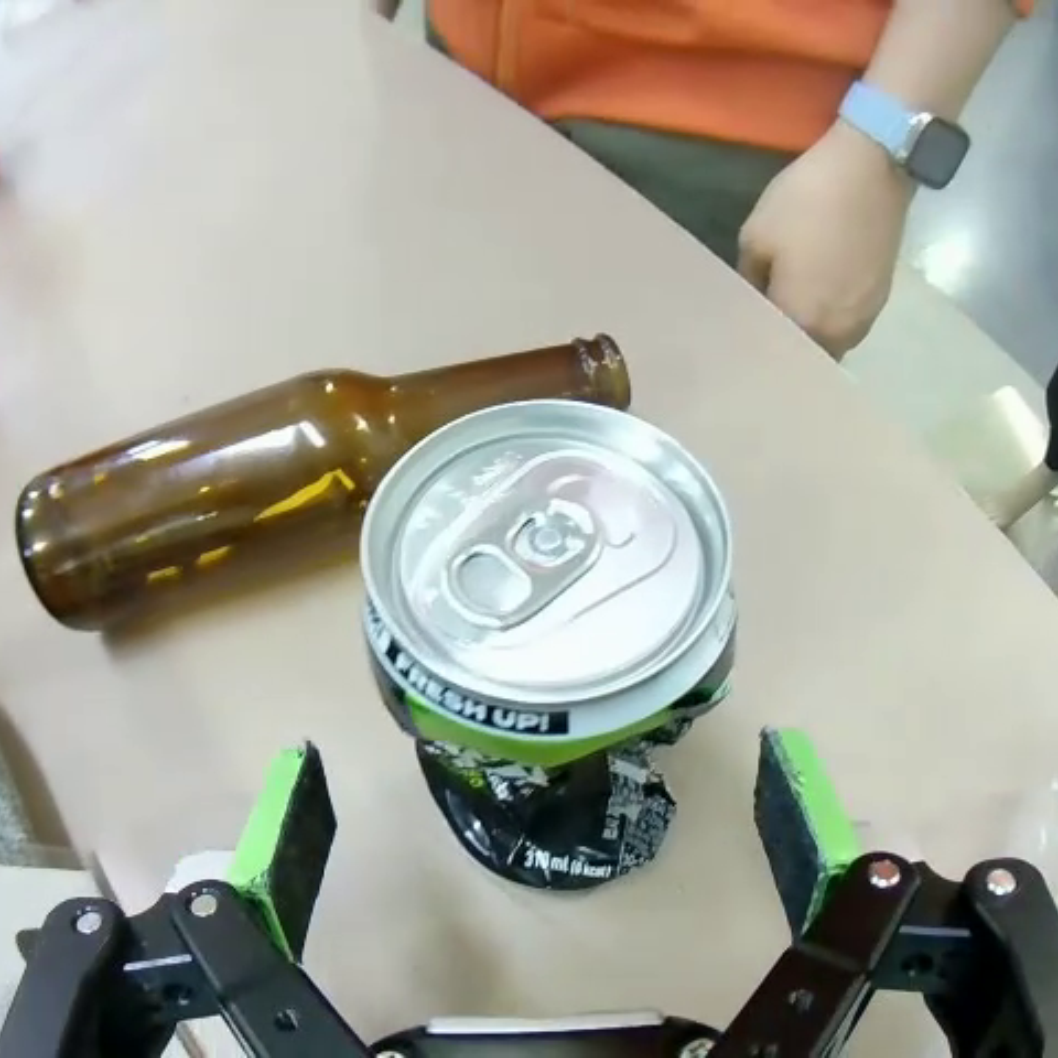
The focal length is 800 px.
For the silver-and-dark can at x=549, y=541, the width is 5 centimeters.
